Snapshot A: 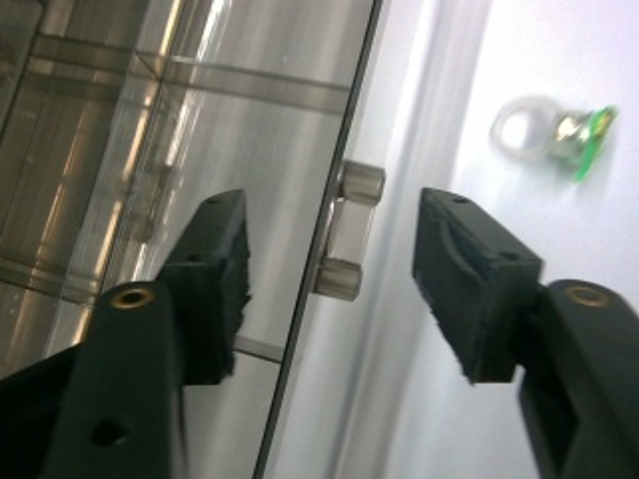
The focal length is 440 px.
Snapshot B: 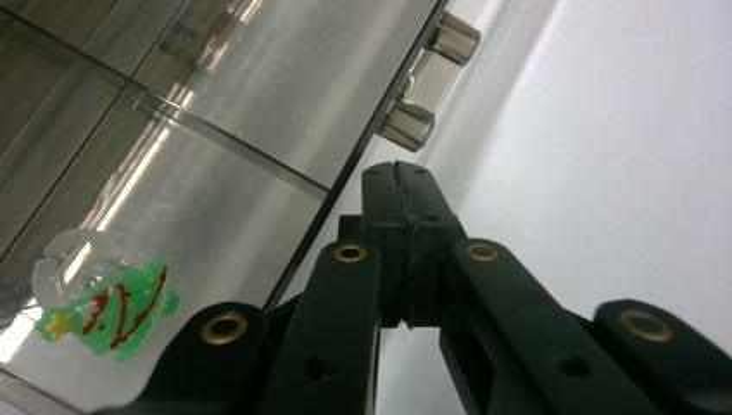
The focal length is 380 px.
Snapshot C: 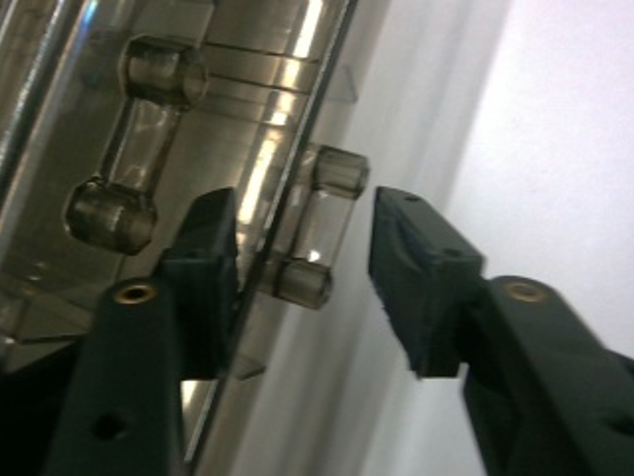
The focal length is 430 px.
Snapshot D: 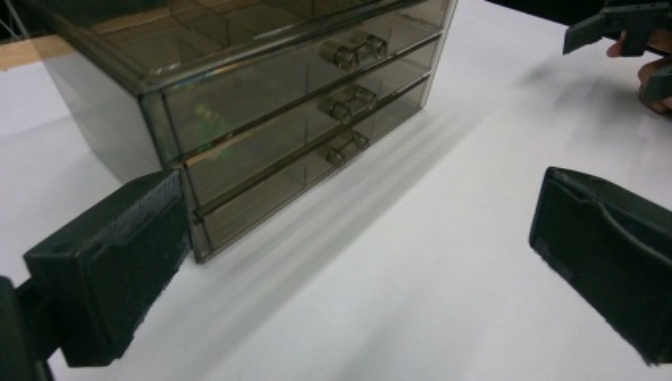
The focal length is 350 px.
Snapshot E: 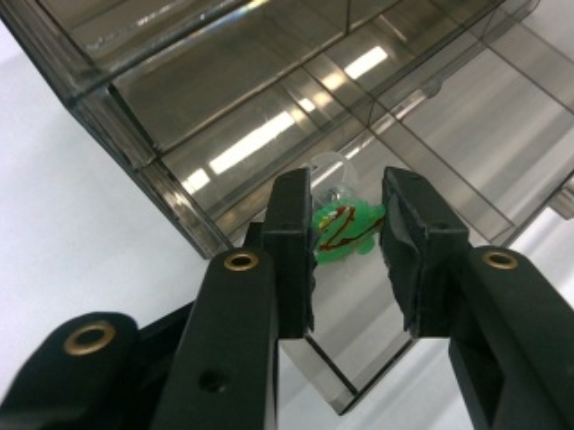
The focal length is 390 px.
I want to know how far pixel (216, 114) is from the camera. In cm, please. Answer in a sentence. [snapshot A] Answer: I'd say 17.3cm.
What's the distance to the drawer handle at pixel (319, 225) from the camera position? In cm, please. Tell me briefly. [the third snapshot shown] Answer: 9.6cm from the camera.
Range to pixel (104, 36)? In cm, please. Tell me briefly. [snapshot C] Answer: 6.2cm or so.
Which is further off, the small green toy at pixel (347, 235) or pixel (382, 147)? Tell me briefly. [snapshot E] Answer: Probably pixel (382, 147).
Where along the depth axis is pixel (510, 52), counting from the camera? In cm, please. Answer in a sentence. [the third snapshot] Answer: The depth is 14.7cm.
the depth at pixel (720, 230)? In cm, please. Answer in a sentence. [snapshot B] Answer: It's about 13.1cm away.
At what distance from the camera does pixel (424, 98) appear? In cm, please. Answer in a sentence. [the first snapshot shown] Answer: That's 15.9cm.
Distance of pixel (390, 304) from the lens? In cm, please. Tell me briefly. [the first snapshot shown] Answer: About 15.1cm.
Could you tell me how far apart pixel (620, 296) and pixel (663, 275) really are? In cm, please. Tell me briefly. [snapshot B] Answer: 1.7cm or so.
